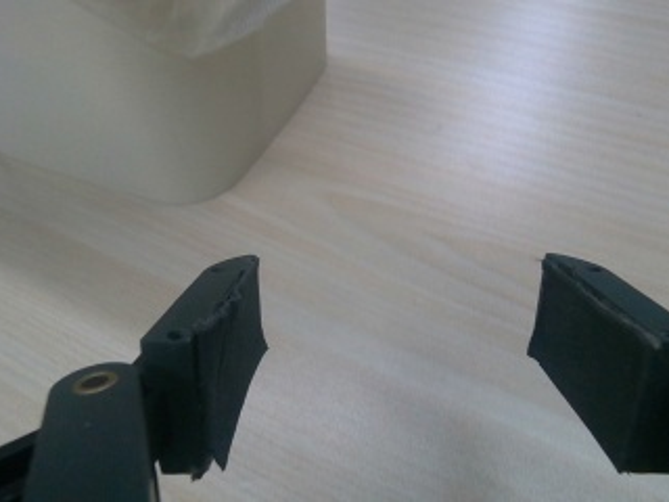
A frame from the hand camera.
The spot at pixel [398, 281] appears at a camera distance of 0.171 meters.
Straight-line distance, the tub located at [143, 95] to the spot at pixel [63, 82]: 0.030 meters.
Relative to the camera, the tub located at [143, 95] sits at a depth of 0.158 meters.
From the lens, the spot at pixel [383, 285] is about 0.171 meters away.
